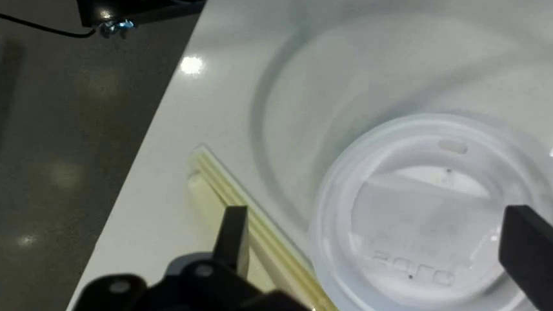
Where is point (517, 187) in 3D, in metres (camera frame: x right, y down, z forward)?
(0.093, 0.012, 0.180)

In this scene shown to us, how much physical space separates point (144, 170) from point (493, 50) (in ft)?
0.523

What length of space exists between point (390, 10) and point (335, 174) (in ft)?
0.228

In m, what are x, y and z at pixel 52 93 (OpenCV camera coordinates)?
(-0.607, -0.167, 1.304)

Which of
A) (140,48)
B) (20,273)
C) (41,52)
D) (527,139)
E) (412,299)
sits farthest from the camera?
(20,273)

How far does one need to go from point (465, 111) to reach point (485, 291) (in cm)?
7.5

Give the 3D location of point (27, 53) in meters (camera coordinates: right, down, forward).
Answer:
(-0.672, -0.275, 1.302)

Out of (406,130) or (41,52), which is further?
(41,52)

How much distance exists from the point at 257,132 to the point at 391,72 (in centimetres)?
6.2

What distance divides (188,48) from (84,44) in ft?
3.825

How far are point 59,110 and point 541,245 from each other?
1.358m

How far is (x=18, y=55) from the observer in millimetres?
1311

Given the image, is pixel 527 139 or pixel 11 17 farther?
pixel 11 17

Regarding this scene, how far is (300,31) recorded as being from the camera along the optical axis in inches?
7.65

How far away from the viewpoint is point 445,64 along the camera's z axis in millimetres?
181

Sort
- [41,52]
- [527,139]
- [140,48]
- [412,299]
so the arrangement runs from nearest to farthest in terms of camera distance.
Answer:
[527,139] < [412,299] < [140,48] < [41,52]

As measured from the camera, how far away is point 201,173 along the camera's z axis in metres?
0.217

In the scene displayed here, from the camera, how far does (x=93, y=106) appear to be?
1277 millimetres

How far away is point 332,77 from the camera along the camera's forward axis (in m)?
0.194

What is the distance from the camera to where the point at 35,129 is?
1339 mm

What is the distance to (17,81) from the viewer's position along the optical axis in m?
1.326

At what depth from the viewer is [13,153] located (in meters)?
1.374

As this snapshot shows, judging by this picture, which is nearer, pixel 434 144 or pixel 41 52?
pixel 434 144
